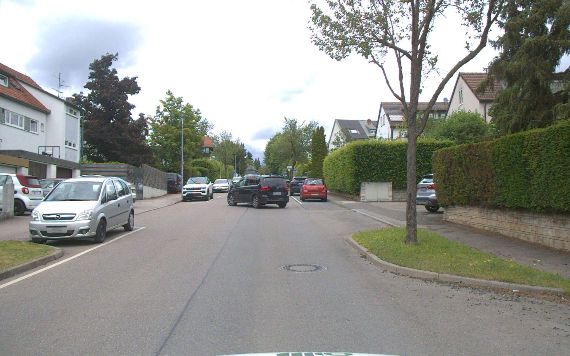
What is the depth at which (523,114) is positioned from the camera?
47.1 ft

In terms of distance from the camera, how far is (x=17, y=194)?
18.1 m

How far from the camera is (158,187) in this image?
131 feet

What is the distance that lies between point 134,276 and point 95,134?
41093 mm

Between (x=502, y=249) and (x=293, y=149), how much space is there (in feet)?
174

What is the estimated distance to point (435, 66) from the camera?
10710mm

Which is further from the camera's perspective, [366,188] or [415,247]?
[366,188]

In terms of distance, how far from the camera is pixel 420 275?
24.6 ft

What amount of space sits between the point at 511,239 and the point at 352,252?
4.05 m

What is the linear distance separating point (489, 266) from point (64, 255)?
27.5 feet

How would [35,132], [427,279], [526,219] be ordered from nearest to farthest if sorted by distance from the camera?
[427,279], [526,219], [35,132]

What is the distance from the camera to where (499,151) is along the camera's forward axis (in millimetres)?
11477

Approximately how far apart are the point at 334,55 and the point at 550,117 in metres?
6.62

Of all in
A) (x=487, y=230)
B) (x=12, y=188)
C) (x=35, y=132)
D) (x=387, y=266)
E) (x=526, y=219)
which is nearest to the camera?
(x=387, y=266)

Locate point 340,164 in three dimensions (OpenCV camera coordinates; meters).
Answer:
(3.64, -0.72, 34.69)

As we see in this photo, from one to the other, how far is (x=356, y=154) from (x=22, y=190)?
19.4 metres

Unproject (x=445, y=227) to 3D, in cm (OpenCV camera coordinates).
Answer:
(457, 146, 1410)

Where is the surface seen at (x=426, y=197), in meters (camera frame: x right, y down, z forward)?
(5.59, 0.88, 19.57)

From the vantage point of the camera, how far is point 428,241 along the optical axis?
10.7 meters

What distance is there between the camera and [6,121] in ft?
107

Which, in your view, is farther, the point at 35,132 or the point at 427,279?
the point at 35,132

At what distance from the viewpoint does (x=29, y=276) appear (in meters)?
8.07
